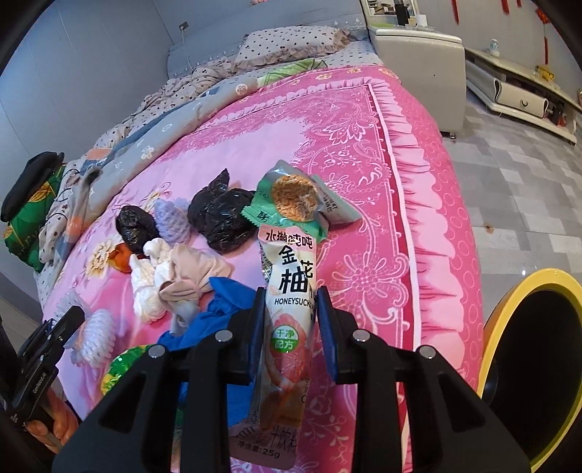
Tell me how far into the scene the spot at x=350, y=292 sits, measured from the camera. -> roughly 0.153 m
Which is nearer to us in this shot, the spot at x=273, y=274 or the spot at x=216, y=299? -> the spot at x=273, y=274
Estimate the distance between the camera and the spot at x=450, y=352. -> roughly 0.109 m
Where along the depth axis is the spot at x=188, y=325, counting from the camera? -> roughly 0.154 m
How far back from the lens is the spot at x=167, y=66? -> roughly 1.631 m
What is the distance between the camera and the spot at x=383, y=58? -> roughly 0.728 m
